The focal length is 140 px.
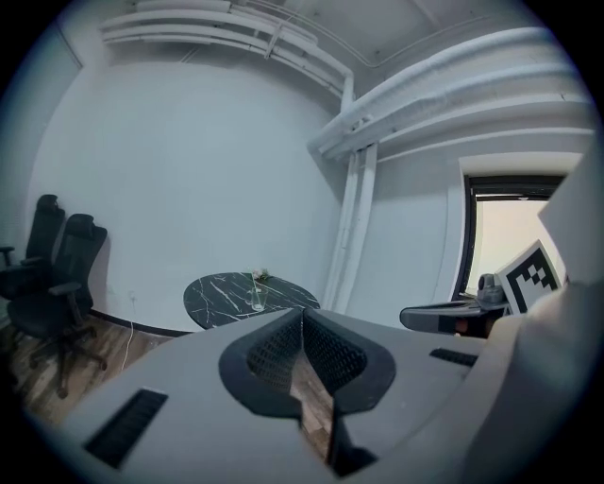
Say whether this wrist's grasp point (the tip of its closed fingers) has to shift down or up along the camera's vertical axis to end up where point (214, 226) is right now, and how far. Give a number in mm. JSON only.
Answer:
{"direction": "up", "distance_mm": 174}

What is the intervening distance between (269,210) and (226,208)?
14.92 inches

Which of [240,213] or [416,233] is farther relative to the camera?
[240,213]

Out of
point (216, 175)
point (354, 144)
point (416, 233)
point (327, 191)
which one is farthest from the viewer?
point (327, 191)

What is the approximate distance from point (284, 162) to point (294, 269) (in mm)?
1086

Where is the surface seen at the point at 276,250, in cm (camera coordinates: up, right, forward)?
(-9.5, -24.4, 134.6)

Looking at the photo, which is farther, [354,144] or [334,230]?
[334,230]

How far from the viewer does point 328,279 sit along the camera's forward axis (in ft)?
4.236

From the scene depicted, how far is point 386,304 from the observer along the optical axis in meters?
1.006

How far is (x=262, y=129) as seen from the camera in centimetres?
113.2

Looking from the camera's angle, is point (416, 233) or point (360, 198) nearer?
point (416, 233)

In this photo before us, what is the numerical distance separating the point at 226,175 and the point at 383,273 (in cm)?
154.9

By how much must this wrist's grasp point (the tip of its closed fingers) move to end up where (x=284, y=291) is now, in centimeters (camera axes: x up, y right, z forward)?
(-31.8, -14.0, 90.0)

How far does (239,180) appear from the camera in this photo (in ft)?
3.643

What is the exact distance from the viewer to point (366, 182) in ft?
3.530

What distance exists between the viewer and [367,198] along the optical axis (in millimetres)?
1066

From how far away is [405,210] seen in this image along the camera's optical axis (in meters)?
0.999

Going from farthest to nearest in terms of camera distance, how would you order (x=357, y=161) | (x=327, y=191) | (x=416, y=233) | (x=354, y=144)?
(x=327, y=191) → (x=357, y=161) → (x=354, y=144) → (x=416, y=233)

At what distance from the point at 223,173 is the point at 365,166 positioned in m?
1.212

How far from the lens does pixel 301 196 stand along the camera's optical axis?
1.404 m

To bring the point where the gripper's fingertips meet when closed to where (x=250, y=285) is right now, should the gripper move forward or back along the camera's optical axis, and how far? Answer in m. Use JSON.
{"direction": "forward", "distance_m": 0.865}

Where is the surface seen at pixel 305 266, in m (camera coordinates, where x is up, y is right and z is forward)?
(-0.269, 0.030, 1.512)

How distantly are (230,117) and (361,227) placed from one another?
151.5 centimetres

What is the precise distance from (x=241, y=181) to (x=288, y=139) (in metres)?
0.662

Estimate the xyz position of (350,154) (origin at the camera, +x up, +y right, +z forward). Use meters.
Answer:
(0.910, 0.505, 1.325)

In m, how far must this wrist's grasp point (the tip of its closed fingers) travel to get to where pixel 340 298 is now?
1.131

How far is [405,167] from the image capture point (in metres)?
1.009
